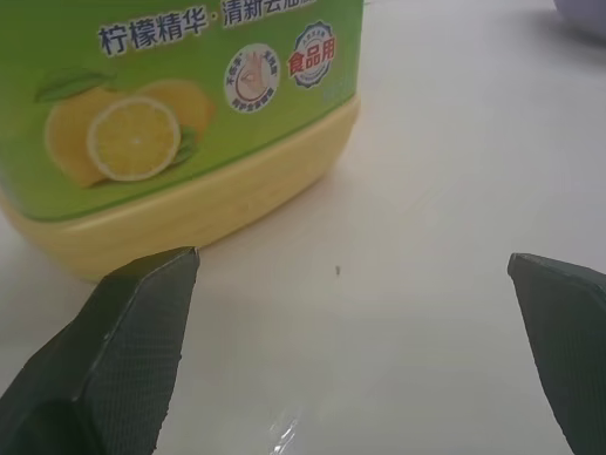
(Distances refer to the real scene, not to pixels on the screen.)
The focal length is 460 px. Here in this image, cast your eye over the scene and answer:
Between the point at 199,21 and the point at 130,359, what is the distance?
0.311 ft

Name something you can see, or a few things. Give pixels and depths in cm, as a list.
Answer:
- bottle (172, 96): 13.4 cm

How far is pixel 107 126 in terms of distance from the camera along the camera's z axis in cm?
12.9

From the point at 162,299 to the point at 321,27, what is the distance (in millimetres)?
115

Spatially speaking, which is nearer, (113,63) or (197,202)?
(113,63)

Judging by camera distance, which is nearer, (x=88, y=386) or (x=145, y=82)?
(x=88, y=386)

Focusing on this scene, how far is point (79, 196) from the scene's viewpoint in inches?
5.45

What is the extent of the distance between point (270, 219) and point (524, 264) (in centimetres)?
11.6

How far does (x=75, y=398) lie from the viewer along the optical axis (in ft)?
0.186

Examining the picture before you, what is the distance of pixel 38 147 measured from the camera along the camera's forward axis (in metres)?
0.125

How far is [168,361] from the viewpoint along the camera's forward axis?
3.21 inches

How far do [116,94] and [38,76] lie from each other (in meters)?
0.018

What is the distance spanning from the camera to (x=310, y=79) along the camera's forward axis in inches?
6.53

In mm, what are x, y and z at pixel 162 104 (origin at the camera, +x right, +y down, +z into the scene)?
(-40, -35, 134)

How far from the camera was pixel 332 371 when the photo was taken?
14.1 centimetres

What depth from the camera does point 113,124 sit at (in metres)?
0.129

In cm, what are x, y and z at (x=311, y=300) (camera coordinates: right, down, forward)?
(0.3, 2.6, 16.1)

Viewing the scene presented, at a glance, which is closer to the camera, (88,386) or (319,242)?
(88,386)
